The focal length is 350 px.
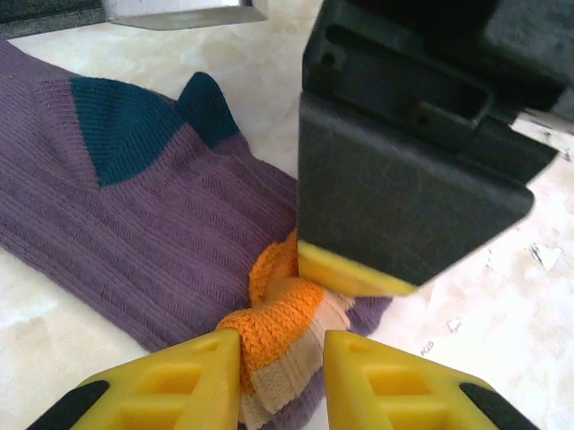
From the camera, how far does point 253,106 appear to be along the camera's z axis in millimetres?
179

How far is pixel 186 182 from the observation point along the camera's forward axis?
0.487 feet

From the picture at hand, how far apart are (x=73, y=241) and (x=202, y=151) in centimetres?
6.2

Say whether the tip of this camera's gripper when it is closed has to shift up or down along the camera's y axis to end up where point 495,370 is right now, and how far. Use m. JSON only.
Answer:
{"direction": "down", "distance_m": 0.025}

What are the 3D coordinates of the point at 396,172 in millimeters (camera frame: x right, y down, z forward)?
(23, -9, 69)

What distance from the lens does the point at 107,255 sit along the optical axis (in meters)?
0.134

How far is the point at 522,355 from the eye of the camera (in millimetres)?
141

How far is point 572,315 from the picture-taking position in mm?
152

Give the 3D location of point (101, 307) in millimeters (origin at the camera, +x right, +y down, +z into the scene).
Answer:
(-64, 32, 125)

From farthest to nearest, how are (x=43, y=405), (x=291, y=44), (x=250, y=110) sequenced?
1. (x=291, y=44)
2. (x=250, y=110)
3. (x=43, y=405)

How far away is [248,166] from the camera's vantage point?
6.10 inches

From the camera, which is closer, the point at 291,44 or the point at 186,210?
the point at 186,210

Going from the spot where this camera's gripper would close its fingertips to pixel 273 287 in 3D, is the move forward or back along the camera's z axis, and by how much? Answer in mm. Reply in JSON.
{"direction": "forward", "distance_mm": 23}

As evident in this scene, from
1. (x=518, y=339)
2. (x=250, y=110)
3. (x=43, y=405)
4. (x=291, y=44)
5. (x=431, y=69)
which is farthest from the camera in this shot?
(x=291, y=44)

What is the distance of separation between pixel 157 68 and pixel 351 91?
0.494ft

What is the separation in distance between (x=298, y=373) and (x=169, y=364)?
0.129 feet

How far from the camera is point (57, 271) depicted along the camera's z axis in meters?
0.127

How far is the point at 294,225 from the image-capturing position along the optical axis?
147mm

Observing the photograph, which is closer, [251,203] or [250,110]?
[251,203]

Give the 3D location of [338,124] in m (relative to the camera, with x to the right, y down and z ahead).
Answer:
(0.010, -0.017, 0.064)

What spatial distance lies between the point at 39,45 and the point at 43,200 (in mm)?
95

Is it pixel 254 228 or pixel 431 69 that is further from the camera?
pixel 254 228

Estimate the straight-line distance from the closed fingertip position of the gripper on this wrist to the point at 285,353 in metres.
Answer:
0.002

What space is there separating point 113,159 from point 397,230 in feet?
0.379

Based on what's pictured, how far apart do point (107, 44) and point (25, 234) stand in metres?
0.111

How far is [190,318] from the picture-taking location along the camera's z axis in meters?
0.124

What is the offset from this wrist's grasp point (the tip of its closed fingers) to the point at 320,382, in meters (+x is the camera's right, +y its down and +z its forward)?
(0.011, 0.017, 0.015)
